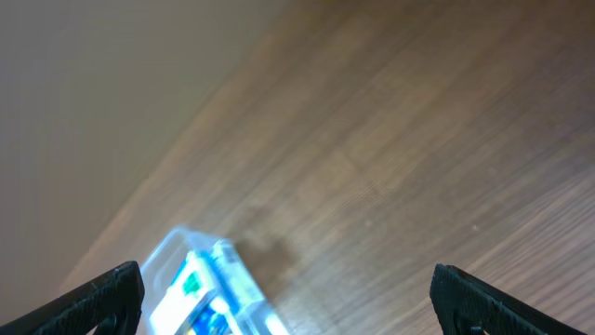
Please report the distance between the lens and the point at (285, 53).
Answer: 21.2 in.
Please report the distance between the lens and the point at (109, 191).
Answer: 24.5 in.
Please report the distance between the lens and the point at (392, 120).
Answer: 16.1 in.
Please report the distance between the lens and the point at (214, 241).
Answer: 18.1 in.
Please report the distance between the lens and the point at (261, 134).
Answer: 20.5 in.
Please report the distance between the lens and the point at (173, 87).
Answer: 21.1 in.
